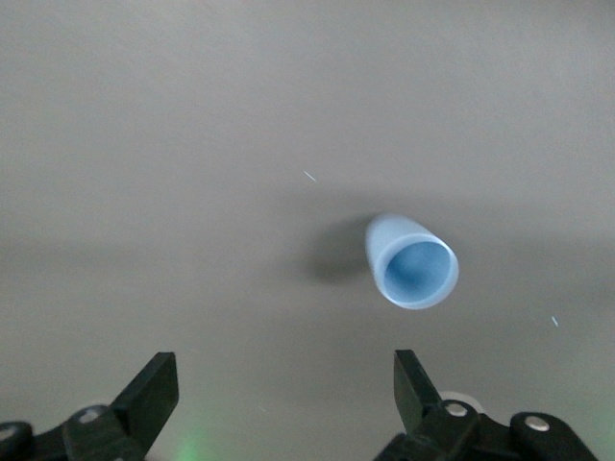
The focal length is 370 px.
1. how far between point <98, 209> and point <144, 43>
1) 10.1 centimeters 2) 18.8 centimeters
2
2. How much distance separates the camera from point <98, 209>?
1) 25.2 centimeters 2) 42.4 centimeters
2
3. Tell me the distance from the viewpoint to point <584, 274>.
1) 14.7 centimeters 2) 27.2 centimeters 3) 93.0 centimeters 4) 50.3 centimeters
4
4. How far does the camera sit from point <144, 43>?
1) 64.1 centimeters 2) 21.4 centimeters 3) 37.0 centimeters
3
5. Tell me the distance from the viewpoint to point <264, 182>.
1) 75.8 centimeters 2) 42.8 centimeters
2
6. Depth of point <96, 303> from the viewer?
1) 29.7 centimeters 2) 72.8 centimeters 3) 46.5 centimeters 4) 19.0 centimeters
3
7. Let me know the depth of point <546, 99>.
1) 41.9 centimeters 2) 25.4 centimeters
1
